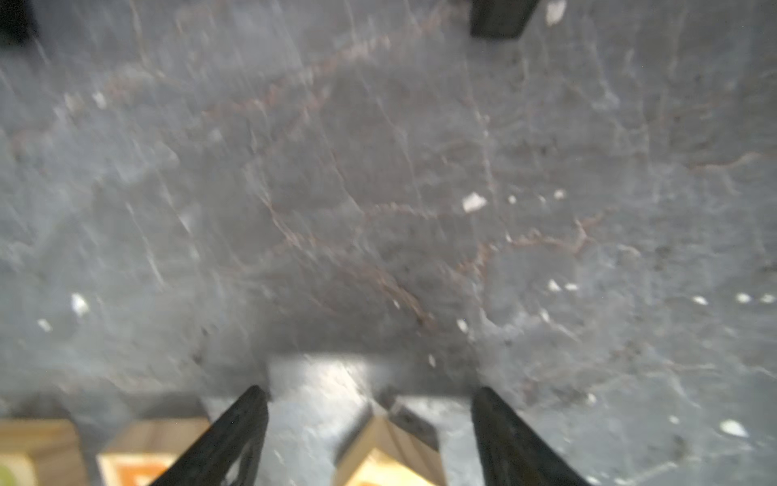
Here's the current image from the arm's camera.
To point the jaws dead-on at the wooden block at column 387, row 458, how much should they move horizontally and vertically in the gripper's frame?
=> Slide 0.004 meters to the right and 0.007 meters down.
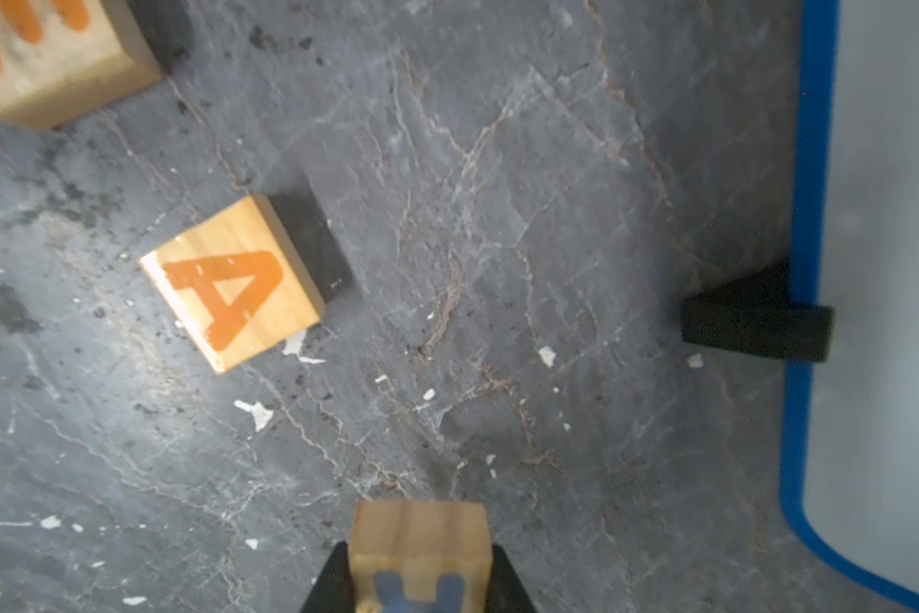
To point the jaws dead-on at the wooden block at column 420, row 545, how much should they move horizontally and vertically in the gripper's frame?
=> Slide 0.002 meters to the left and 0.017 meters up.
